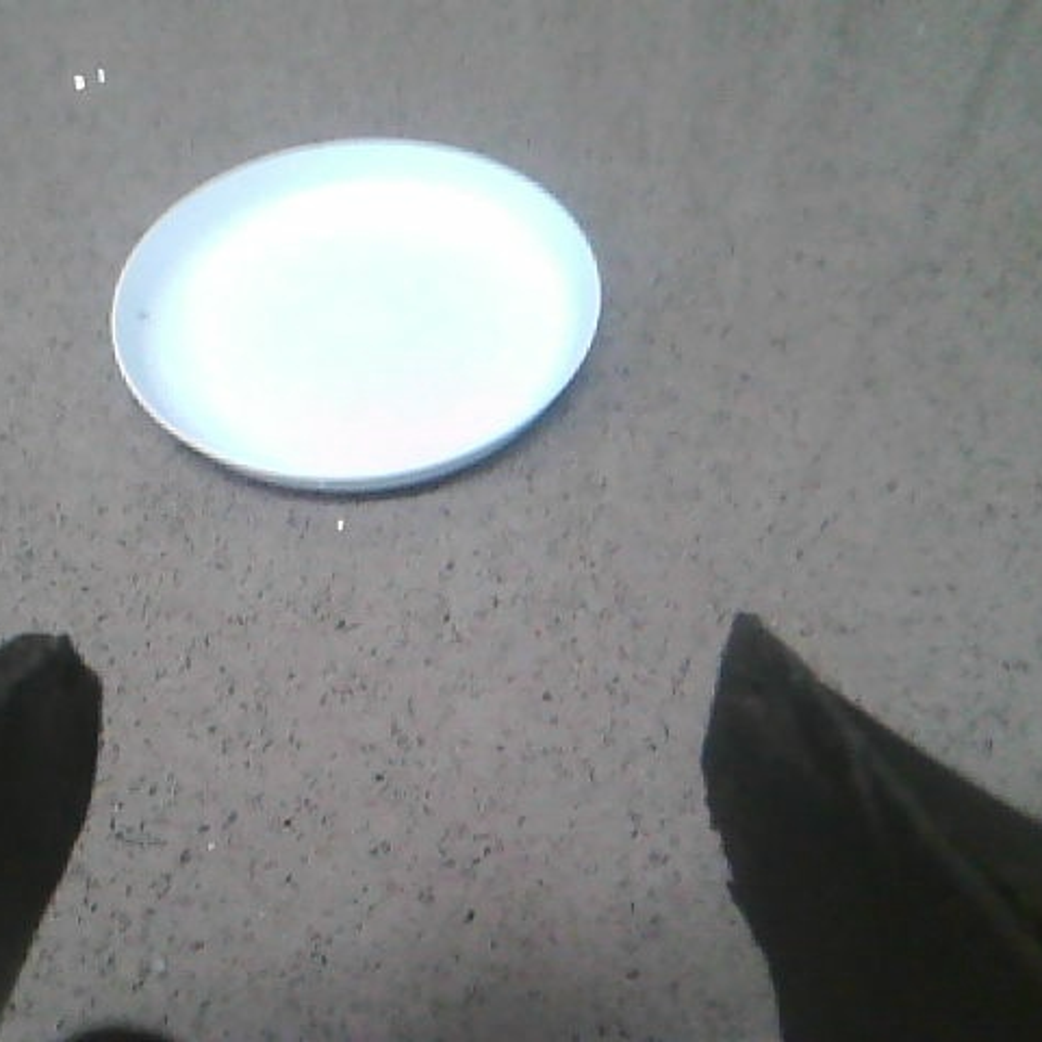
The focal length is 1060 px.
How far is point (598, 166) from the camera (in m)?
0.467
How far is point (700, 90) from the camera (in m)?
0.495
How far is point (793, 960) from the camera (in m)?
0.092
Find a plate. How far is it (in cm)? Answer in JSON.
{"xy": [348, 315], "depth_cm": 42.0}
